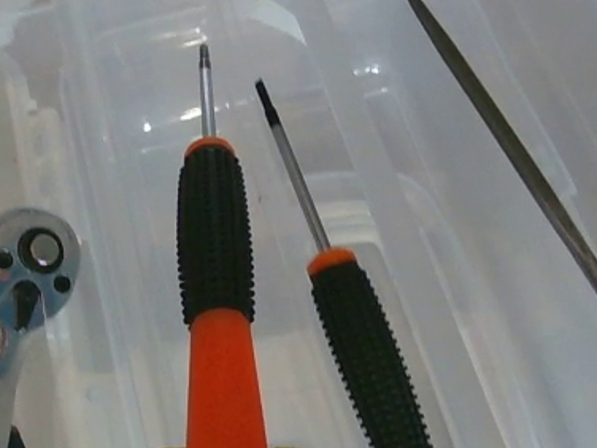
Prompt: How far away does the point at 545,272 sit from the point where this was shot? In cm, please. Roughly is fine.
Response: 26 cm

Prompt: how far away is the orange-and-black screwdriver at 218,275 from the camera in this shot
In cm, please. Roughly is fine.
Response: 10 cm

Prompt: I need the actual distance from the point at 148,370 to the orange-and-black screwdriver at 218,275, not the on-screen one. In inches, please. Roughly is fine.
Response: 6 in

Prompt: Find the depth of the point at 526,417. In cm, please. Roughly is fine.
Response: 24 cm

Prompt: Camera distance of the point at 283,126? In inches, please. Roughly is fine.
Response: 11 in

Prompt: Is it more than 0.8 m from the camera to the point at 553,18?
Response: no

